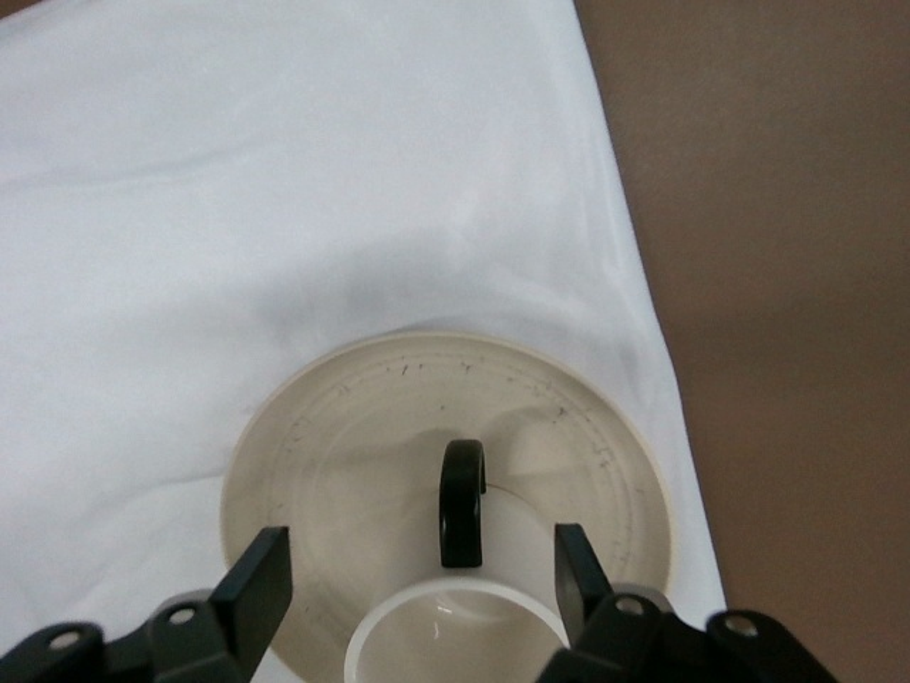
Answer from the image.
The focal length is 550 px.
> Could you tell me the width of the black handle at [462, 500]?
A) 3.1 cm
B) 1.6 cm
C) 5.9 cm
B
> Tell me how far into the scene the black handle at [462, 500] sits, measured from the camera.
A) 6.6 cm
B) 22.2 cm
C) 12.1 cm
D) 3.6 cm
B
